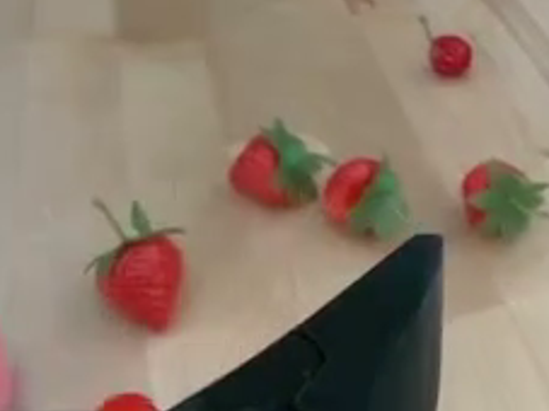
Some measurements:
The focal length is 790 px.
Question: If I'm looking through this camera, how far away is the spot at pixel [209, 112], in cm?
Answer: about 42.1 cm

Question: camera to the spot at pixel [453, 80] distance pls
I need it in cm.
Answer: about 44.3 cm

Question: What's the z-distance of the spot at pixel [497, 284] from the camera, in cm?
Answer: about 32.9 cm

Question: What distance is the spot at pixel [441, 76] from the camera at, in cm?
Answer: about 44.5 cm

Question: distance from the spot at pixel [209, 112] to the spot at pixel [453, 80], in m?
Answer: about 0.139 m

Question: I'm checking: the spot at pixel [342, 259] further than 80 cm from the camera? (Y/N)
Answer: N

